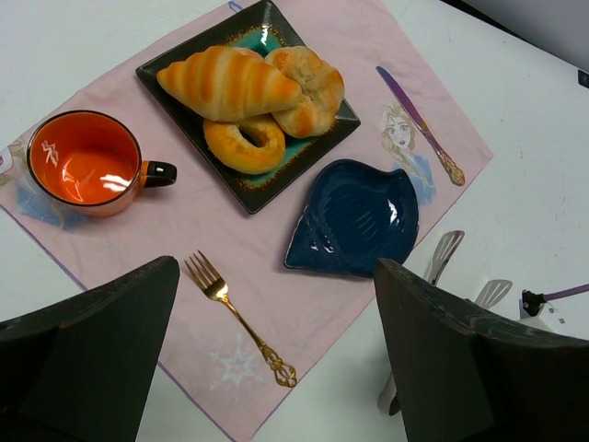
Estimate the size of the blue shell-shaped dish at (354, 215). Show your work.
Actual span ≈ 14.7 cm
Edge pixels: (347, 274), (362, 163)
Apparent span = sqrt((362 - 347)^2 + (274 - 163)^2) = 112 px
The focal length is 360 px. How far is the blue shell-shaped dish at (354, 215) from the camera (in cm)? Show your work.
Depth = focal length * actual span / apparent span = 360 * 14.7 / 112 = 47.2 cm
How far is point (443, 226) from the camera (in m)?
0.55
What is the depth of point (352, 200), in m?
0.47
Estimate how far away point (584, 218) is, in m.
0.67
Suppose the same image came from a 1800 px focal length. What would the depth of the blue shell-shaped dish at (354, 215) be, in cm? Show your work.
Depth = focal length * actual span / apparent span = 1800 * 14.7 / 112 = 236.2 cm
